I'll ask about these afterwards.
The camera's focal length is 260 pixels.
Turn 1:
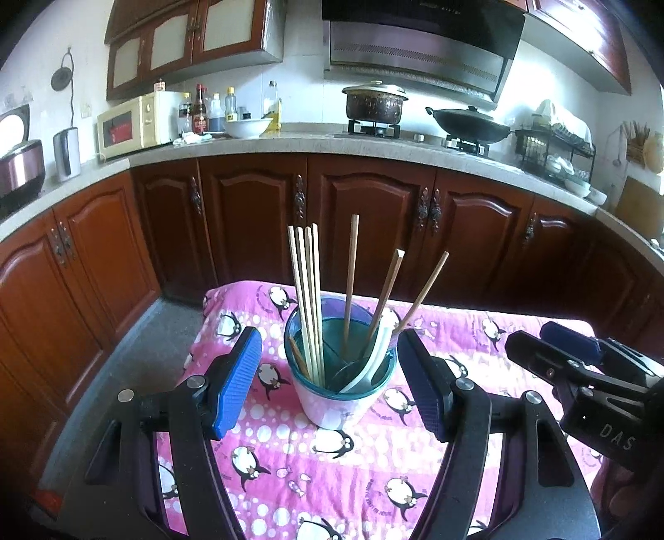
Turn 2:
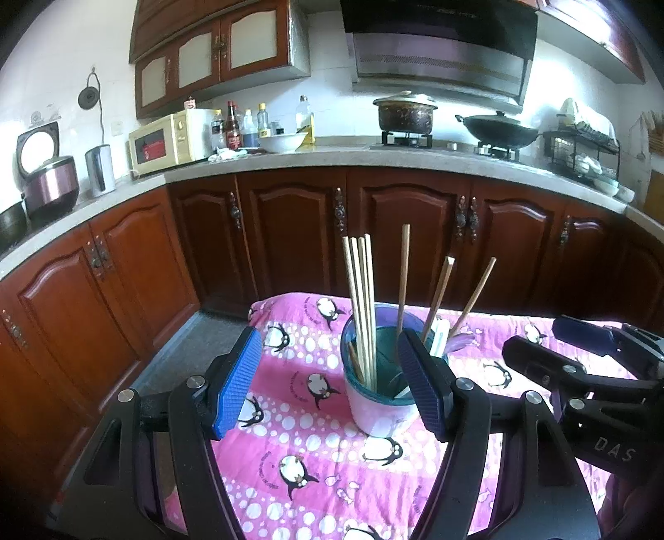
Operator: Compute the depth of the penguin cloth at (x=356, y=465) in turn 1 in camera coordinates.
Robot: 0.241 m
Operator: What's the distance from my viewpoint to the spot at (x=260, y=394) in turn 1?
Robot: 0.317 m
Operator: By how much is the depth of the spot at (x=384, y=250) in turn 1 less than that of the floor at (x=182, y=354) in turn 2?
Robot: 0.179 m
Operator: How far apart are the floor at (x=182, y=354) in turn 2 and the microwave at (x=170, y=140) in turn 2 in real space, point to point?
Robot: 1.049 m
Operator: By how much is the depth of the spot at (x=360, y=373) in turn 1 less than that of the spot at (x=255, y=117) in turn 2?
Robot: 0.819 m
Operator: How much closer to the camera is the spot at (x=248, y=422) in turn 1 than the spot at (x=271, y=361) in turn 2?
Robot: 0.105 m
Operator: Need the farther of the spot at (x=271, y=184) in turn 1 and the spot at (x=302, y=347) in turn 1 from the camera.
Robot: the spot at (x=271, y=184) in turn 1
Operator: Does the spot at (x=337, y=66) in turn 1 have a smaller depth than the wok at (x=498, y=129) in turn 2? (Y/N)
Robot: N
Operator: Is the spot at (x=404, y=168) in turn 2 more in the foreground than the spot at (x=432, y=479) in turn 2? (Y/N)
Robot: N
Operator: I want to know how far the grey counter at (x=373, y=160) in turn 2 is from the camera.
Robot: 0.692 m
